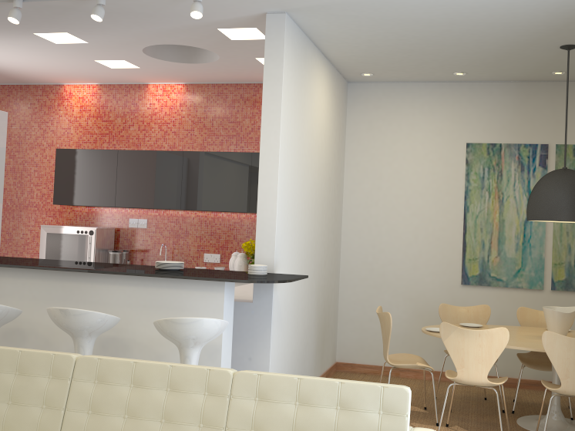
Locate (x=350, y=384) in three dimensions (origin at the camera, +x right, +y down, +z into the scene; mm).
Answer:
(268, 717, 2905)

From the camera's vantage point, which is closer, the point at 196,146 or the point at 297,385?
the point at 297,385

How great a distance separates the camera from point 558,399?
18.4 ft

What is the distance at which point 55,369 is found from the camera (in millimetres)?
3277

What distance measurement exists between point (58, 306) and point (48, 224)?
153 inches

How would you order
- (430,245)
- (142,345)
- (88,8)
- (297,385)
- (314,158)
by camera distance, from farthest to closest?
1. (430,245)
2. (314,158)
3. (88,8)
4. (142,345)
5. (297,385)

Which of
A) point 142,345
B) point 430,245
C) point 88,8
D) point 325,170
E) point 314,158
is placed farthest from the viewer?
point 430,245

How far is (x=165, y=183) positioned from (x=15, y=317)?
130 inches

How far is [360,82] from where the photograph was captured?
751 centimetres

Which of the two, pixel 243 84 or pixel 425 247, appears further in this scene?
pixel 243 84

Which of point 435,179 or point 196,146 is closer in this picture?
point 435,179

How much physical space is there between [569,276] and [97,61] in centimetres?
537

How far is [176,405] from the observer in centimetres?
307

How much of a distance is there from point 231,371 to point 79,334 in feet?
5.42

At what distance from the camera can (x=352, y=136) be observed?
296 inches

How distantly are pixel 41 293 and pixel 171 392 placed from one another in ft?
7.32

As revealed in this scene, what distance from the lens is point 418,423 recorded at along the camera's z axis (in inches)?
220

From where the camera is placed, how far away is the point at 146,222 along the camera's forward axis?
26.8ft

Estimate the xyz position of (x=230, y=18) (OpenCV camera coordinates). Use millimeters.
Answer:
(-447, -1565, 5408)

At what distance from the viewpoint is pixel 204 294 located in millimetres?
4613

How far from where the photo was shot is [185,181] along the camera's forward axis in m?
7.68

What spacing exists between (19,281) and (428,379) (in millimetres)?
4265

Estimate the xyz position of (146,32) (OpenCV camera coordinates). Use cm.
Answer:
(-122, -159, 598)
